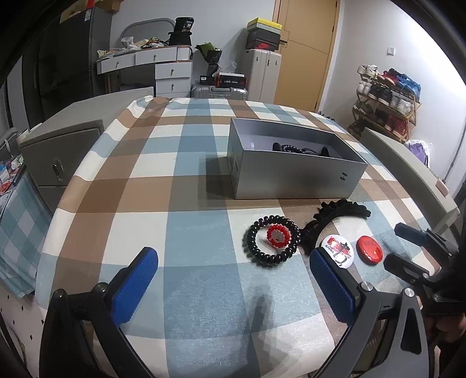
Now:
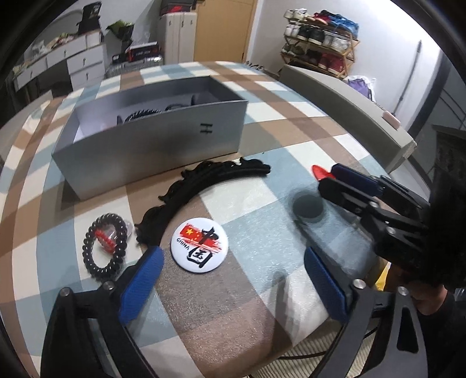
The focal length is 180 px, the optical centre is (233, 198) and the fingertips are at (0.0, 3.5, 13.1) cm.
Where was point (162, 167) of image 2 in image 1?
[302, 195]
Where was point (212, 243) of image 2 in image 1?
[346, 252]
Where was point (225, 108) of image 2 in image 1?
[355, 166]
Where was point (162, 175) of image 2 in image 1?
[302, 201]
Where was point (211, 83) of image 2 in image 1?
[334, 139]
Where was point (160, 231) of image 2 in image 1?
[316, 238]
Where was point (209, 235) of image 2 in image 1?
[344, 247]
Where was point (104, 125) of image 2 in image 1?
[254, 144]
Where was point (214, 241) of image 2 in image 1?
[347, 251]
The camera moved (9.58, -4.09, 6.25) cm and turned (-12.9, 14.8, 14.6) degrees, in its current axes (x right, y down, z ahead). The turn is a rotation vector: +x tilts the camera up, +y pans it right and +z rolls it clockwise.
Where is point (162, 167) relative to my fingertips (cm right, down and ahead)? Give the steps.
Match in image 1: (302, 195)
Lens distortion: too large to triangulate
Depth: about 16.2 cm
Right of the camera: about -6.9 cm
Down from the camera: about -3.0 cm
Offset = (right, down, depth) - fingertips = (-6.9, -3.0, 16.2) - (0.0, 3.5, 13.1) = (-6.9, -6.5, 3.1) cm
If I closed now, would that point be between the fingertips? no
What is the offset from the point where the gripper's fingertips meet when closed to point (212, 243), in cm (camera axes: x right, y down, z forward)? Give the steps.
Match in image 1: (346, 252)
Lens distortion: too large to triangulate
Depth: about 12.6 cm
Right of the camera = (x - centre x) * depth / focal length = (212 - 233) * 12.6 / 180 = -1.5 cm
Down from the camera = (y - centre y) * depth / focal length = (243 - 198) * 12.6 / 180 = 3.1 cm
Offset = (right, down, depth) - fingertips = (-1.5, 3.1, 12.6) - (0.0, 3.5, 13.1) = (-1.5, -0.4, -0.5) cm
If I closed now, would that point be between the fingertips? yes
